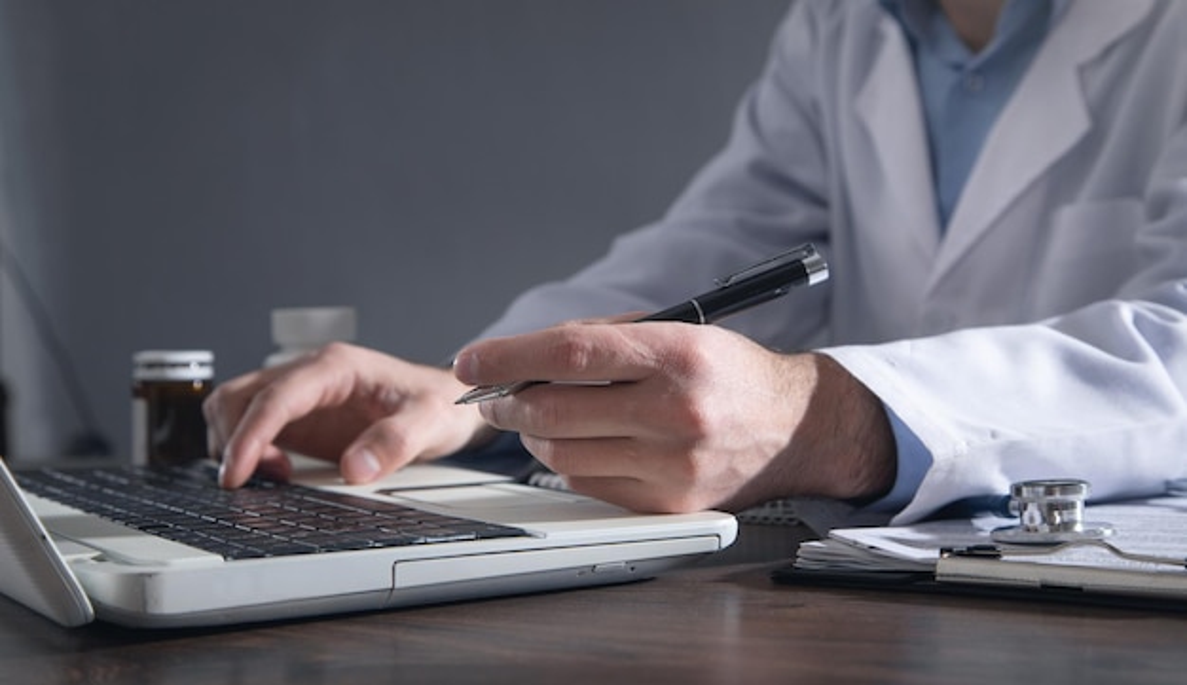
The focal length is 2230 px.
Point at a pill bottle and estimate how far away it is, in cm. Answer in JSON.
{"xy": [171, 405], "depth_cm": 115.4}
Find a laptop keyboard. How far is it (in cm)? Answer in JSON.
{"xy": [247, 511], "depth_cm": 83.7}
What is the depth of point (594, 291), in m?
1.343
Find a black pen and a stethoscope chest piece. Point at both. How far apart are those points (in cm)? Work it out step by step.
Black pen: at (717, 302), depth ≈ 88.6 cm
Stethoscope chest piece: at (1049, 515), depth ≈ 79.8 cm
Difference in the image plane ≈ 13.8 cm
Depth difference = 88.6 - 79.8 = 8.8 cm
Total distance = √(difference in the image plane² + depth difference²) = √(13.8² + 8.8²) = 16.4 cm
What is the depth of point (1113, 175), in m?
1.216
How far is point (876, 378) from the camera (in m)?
0.888
